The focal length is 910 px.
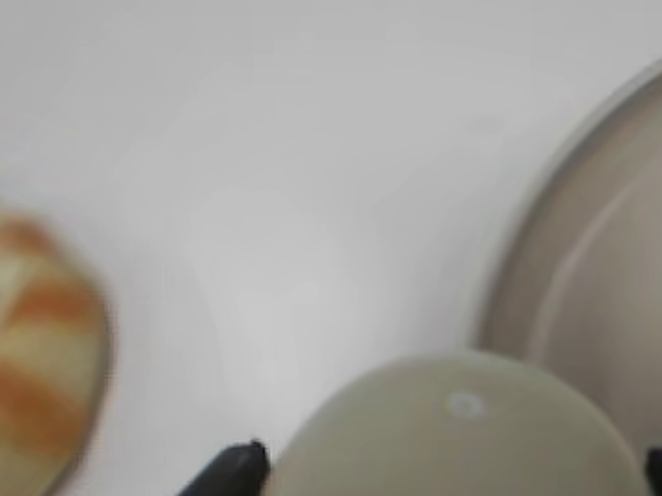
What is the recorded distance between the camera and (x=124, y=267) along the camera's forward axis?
26.4cm

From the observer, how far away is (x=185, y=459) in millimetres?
255

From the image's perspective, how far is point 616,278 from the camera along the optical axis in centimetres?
24.3

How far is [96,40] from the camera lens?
0.27 metres

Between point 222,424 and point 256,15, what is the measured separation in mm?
116

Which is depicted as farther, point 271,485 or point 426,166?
point 426,166

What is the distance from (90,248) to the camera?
0.27 meters

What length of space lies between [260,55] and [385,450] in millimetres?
184

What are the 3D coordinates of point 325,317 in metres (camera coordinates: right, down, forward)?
(-0.002, 0.019, 0.256)

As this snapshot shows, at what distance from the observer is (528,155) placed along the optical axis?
0.26 m

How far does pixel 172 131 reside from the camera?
26.7cm

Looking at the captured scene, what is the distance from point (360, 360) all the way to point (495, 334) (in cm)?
3.9

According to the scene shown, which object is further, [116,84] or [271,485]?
[116,84]

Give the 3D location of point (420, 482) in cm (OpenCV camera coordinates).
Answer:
(1.0, 2.6, 9.9)

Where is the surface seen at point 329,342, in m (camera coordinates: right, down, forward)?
(0.000, 0.026, 0.255)

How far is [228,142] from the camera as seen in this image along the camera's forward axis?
0.870 ft

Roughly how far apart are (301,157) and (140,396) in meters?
0.08

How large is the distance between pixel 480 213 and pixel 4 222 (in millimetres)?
130

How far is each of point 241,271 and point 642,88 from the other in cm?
12.1

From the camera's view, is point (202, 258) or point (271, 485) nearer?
point (271, 485)

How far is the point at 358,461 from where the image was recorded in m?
0.10
